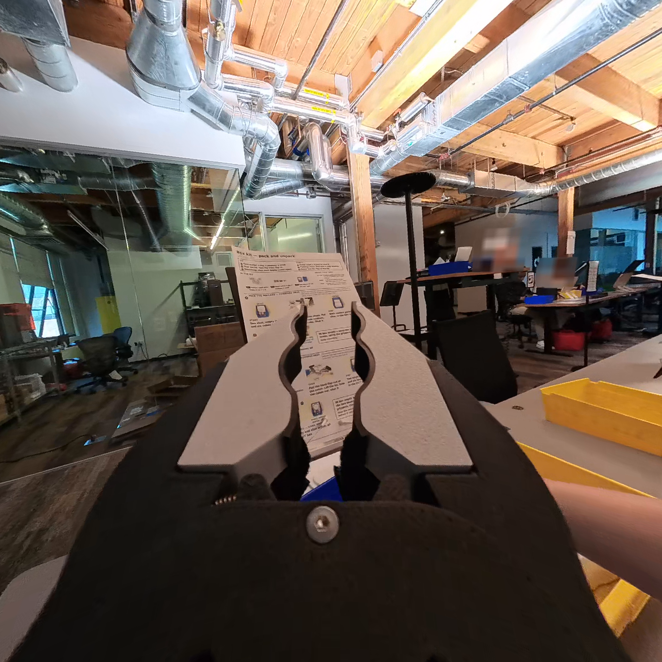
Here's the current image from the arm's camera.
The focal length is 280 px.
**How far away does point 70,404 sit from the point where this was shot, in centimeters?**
380.9 cm

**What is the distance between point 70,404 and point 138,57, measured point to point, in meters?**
4.127 m

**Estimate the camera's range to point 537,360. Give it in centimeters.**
373.8 cm

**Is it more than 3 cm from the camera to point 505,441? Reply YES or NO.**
YES

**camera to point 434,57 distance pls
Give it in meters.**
2.159 m

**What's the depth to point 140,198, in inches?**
163.5 in

